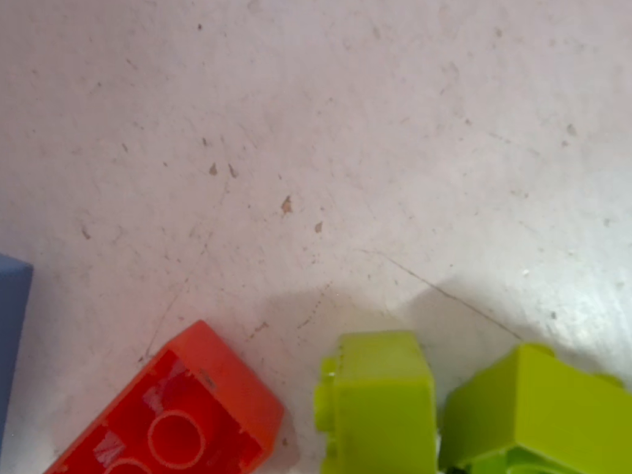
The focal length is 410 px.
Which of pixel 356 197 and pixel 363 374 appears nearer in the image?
pixel 363 374

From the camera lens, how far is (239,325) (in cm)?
10.9

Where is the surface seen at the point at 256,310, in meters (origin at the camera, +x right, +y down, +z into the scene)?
(-0.016, 0.018, 0.108)

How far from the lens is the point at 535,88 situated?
0.326ft

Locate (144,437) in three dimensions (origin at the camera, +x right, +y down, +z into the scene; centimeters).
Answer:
(-4.0, 4.3, 9.2)

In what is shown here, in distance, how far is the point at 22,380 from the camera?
0.375ft

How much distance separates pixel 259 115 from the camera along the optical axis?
10.5cm

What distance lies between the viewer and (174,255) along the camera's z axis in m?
0.109

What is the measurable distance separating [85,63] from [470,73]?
9.4 cm

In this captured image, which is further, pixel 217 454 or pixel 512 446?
pixel 217 454

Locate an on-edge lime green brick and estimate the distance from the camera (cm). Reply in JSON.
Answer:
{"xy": [384, 413], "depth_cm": 7.4}

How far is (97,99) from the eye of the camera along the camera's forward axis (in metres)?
0.108

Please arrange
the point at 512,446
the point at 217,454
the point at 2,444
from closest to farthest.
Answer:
the point at 512,446 < the point at 217,454 < the point at 2,444

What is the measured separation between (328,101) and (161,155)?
0.145 ft

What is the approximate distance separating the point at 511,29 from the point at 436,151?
30 millimetres

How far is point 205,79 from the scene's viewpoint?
10.6 cm

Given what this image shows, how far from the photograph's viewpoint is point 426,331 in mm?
105

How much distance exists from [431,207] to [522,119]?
0.028 meters
